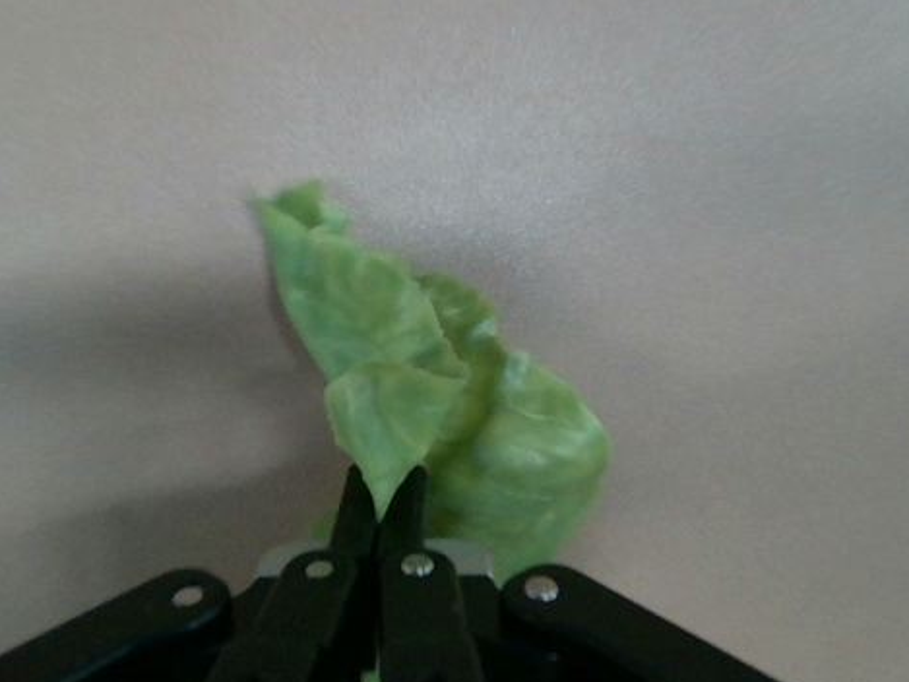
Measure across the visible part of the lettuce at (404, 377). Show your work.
Actual span ≈ 9.6 cm
Opposite edges: (262, 232), (563, 539)
Span in the image = √((563 - 262)² + (539 - 232)²) = 430 px
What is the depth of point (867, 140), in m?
0.197
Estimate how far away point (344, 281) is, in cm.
16.1
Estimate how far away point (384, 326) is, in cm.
15.5
